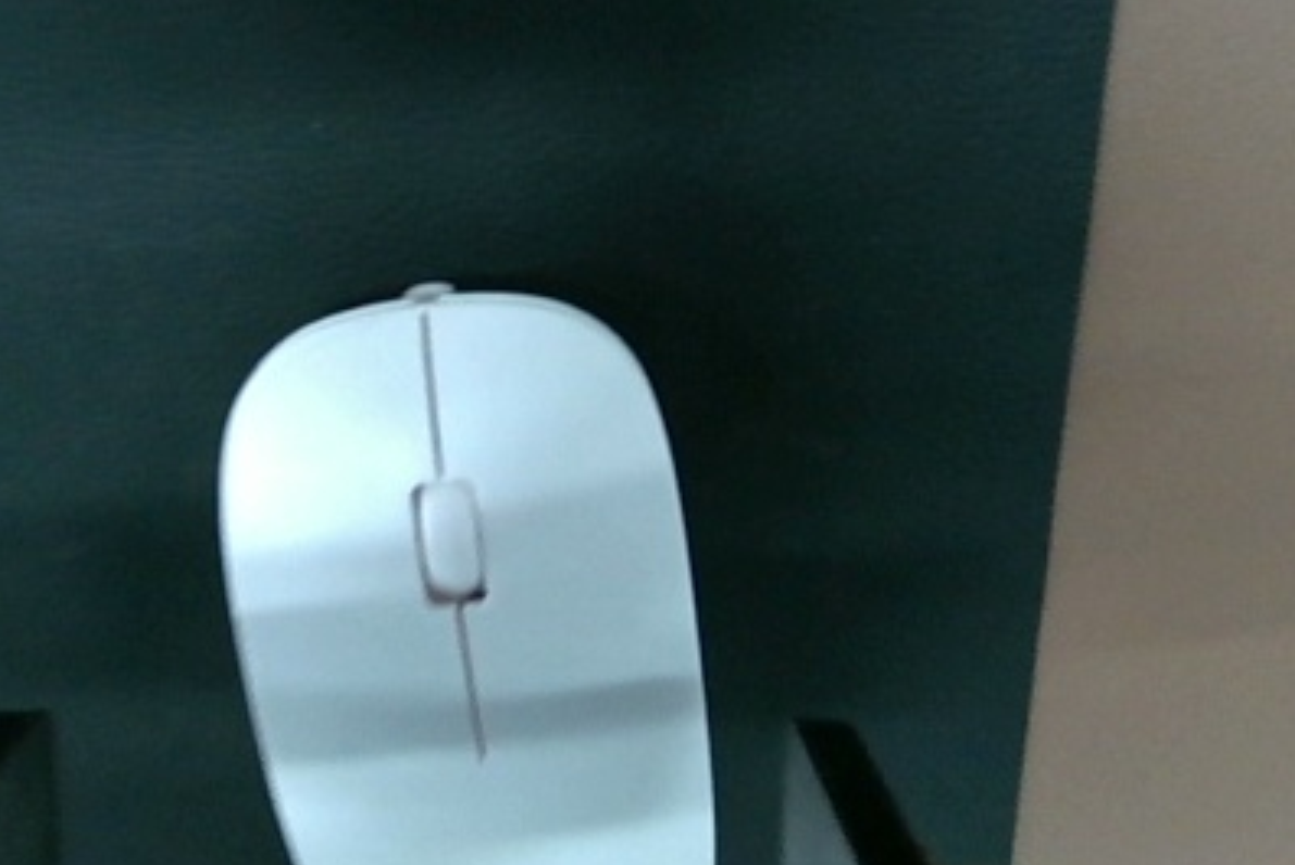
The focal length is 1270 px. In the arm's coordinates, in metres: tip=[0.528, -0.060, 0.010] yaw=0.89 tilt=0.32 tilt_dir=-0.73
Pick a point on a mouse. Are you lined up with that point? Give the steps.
Mouse: at (461, 585)
Going straight down, the gripper lands at: (425, 724)
Error right in the image ≈ 0.005 m
Error up in the image ≈ 0.021 m
Image right, in the arm's axes = (cos(yaw), sin(yaw)) = (cos(0.89), sin(0.89)) = (0.629, 0.777)
Image up, in the arm's axes = (-sin(yaw), cos(yaw)) = (-0.777, 0.629)
Move = error right × image right + error up × image up = 0.005 × (0.629, 0.777) + 0.021 × (-0.777, 0.629) = (-0.013, 0.017) m
New position = tip + move = (0.528, -0.060) + (-0.013, 0.017) = (0.515, -0.043) m
Distance to move = √((-0.013)² + 0.017²) = 0.021 m
Lined up (within 0.02 m)? 0.021 ≥ 0.02, so no
